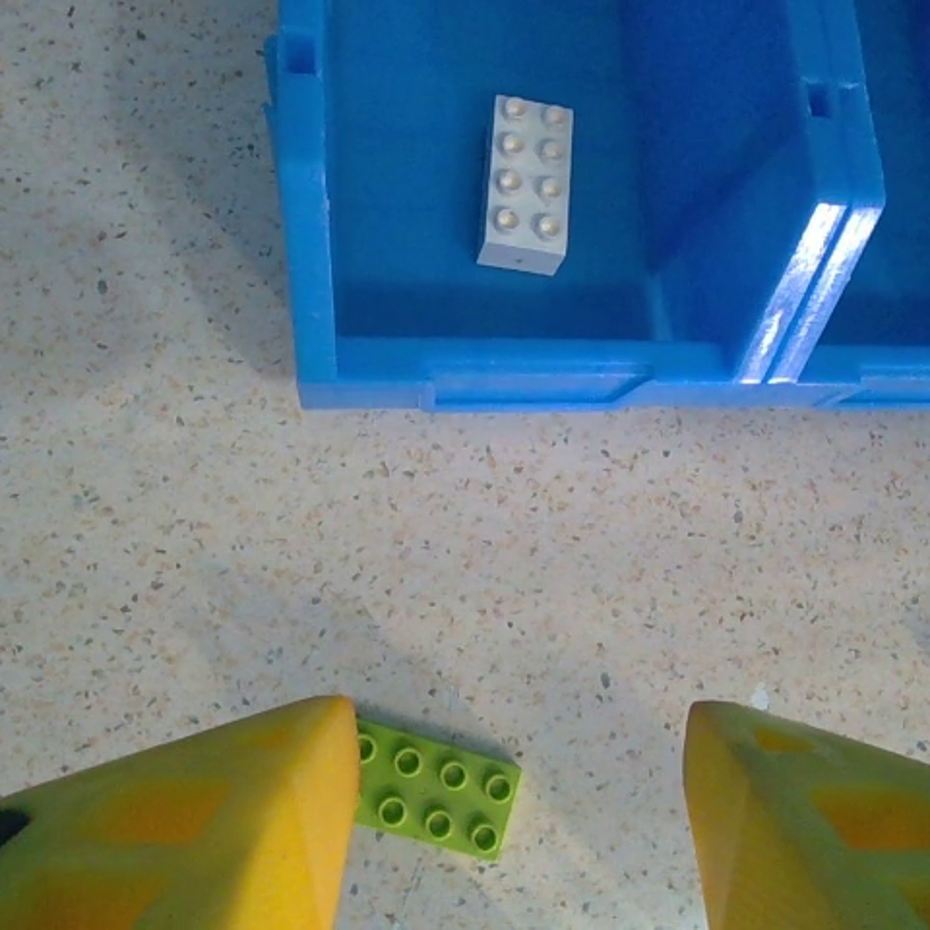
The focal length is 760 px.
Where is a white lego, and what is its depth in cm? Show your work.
Position in the image: (524, 237)
Opposite edges: (520, 270), (537, 102)
Span in the image = sqrt((537 - 520)^2 + (270 - 102)^2) = 169 px
Actual span: about 6.7 cm
Depth = focal length * actual span / span in the image = 760 * 6.7 / 169 = 30.1 cm
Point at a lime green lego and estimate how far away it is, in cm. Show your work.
Position in the image: (434, 793)
Opposite edges: (414, 838), (441, 745)
Span in the image = sqrt((441 - 414)^2 + (838 - 745)^2) = 97 px
Actual span: about 3.0 cm
Depth = focal length * actual span / span in the image = 760 * 3.0 / 97 = 23.5 cm
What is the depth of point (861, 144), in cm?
21.1
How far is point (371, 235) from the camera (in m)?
0.293
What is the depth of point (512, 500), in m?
0.287
